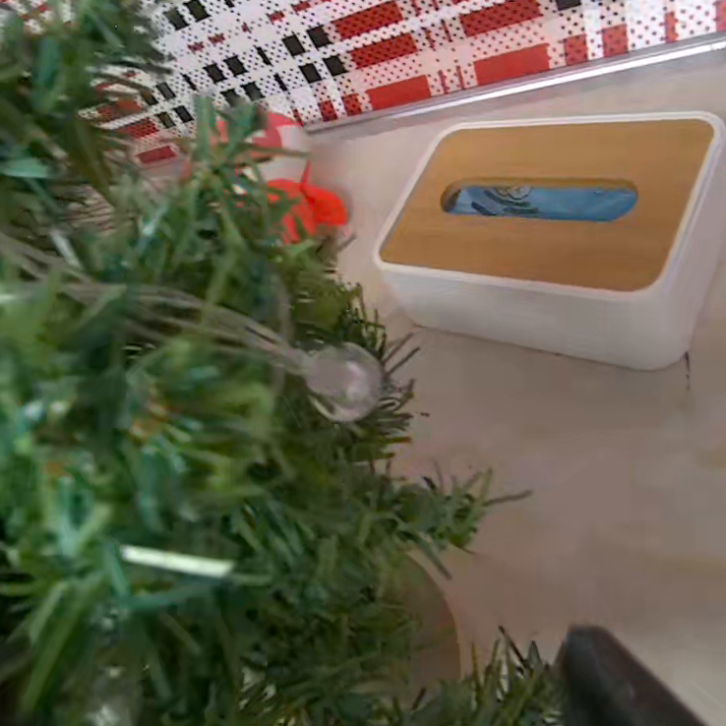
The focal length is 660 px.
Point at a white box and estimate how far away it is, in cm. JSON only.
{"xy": [588, 290], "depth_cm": 33.6}
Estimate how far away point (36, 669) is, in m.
0.10
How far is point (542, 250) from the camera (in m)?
0.37
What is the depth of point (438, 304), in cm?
42.0
